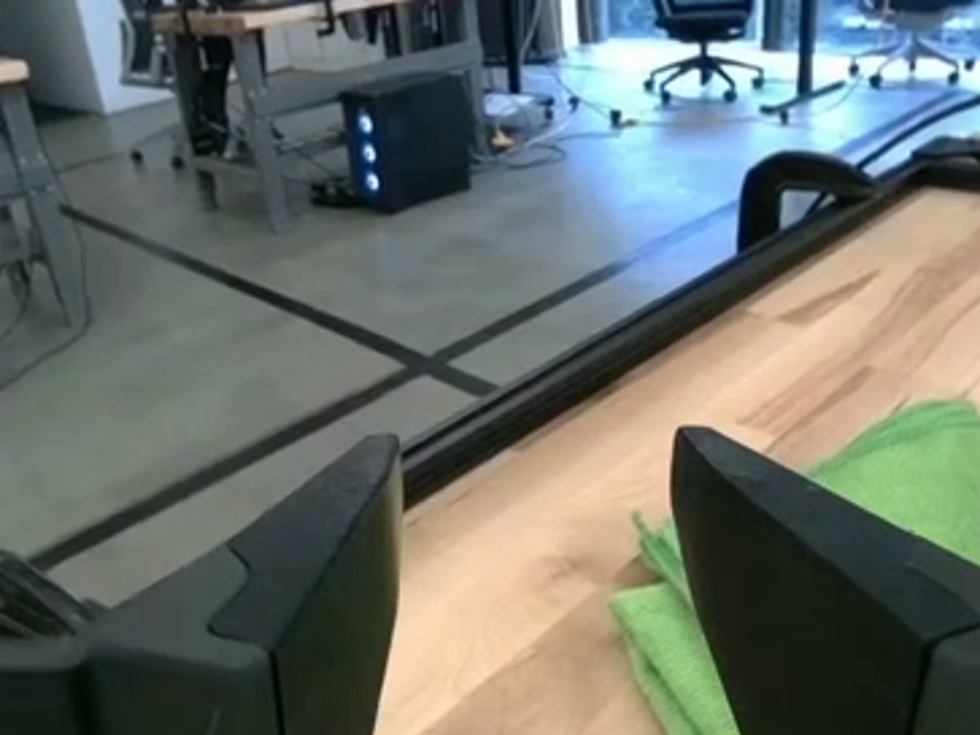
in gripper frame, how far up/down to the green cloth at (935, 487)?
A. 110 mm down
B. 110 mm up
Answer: A.
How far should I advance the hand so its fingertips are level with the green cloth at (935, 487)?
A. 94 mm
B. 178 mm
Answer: B.
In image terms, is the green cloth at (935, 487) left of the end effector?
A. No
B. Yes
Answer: A.
